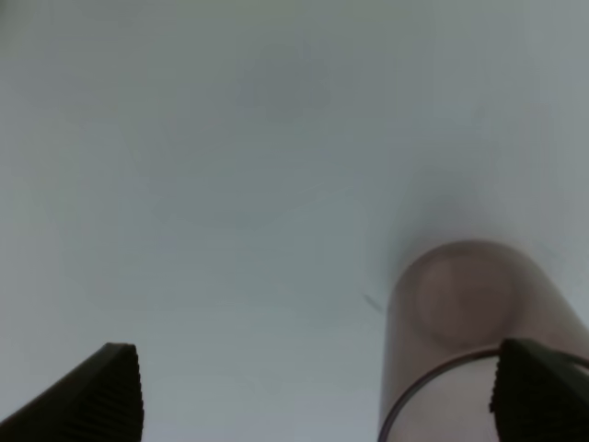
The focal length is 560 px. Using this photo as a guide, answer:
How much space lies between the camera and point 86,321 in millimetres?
251

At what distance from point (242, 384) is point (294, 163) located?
0.099 metres

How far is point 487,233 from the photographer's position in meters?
0.201

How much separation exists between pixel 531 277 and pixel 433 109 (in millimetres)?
67

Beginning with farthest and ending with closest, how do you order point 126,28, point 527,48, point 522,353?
1. point 126,28
2. point 527,48
3. point 522,353

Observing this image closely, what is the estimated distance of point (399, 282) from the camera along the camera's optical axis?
213 mm

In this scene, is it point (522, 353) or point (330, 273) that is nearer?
point (522, 353)

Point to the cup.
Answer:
(464,324)

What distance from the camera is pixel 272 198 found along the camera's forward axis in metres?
0.216

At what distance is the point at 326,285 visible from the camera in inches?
8.69

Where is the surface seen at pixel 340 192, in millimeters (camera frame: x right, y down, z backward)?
(18, -9, -210)

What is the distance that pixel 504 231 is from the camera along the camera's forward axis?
199 mm

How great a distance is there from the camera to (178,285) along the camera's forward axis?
0.236 m

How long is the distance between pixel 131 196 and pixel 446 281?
128 millimetres

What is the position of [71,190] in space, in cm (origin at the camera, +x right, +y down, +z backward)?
(-9.2, -1.1, -23.6)

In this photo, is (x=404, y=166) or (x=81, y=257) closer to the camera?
(x=404, y=166)

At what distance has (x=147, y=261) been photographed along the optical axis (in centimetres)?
23.6

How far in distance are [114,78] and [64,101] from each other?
2.4cm
